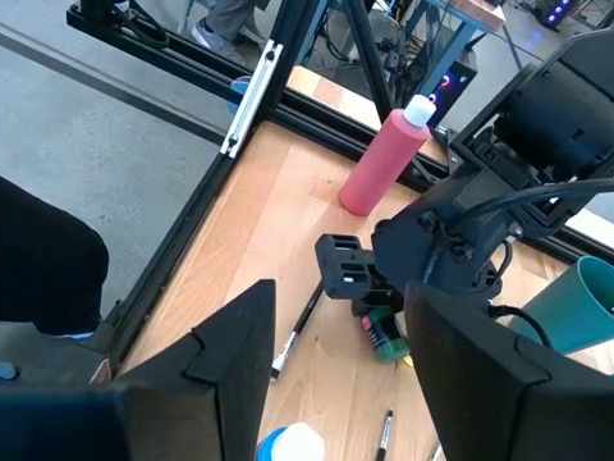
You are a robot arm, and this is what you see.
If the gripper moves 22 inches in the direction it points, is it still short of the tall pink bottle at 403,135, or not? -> nope
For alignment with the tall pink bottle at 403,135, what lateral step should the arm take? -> right: 3.6 inches
